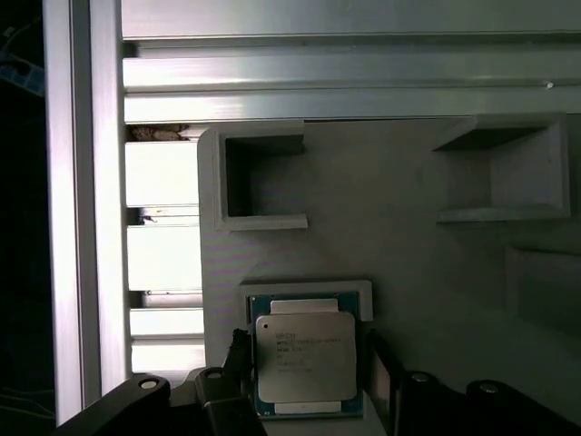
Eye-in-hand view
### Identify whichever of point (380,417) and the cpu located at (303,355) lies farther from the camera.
The cpu located at (303,355).

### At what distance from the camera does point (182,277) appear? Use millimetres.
172 millimetres.

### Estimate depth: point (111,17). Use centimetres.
16.9 centimetres.

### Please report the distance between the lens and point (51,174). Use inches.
6.7 inches.

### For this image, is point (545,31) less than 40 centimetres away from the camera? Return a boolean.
True

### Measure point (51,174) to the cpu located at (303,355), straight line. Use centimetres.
14.5 centimetres.

